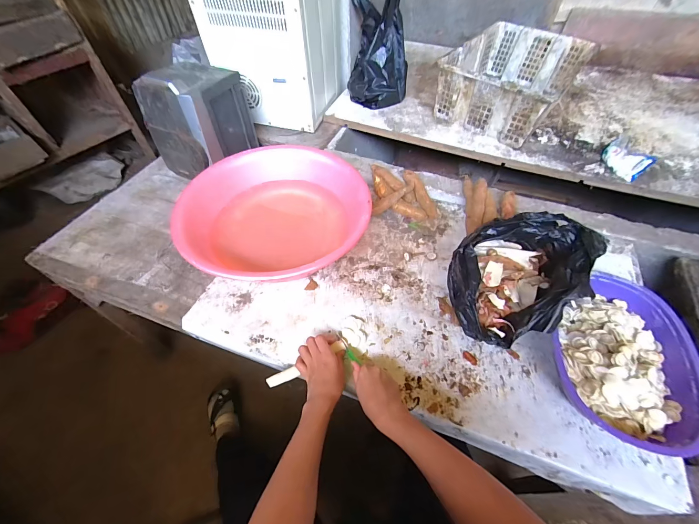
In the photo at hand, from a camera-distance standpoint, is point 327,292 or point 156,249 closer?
point 327,292

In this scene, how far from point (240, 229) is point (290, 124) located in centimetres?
44.0

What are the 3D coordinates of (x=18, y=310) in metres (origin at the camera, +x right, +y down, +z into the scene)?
(-1.375, 0.202, 1.230)

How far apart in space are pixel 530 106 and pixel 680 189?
17.84 inches

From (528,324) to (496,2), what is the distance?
4.522ft

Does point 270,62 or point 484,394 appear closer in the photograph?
point 484,394

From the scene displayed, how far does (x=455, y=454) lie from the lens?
345mm

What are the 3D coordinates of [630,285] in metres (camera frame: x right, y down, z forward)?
(0.533, 0.045, 0.560)

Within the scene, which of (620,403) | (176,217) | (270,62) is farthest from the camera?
(270,62)

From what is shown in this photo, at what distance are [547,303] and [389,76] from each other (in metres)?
0.819

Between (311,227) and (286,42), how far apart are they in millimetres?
499

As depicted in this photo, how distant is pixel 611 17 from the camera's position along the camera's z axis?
1113 millimetres

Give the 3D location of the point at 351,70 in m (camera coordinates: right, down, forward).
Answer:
(0.009, -0.695, 1.074)

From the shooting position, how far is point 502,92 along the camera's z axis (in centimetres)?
80.4

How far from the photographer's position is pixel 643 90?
1.079 meters

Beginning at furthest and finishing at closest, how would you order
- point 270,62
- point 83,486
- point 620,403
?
point 83,486 > point 270,62 > point 620,403

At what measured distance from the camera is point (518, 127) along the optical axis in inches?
33.07

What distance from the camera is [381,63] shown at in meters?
0.921

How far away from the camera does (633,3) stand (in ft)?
3.519

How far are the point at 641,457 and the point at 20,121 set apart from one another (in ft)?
7.581

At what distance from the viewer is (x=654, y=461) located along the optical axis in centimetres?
45.2

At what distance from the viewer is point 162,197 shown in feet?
2.704

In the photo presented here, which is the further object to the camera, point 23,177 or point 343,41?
point 23,177
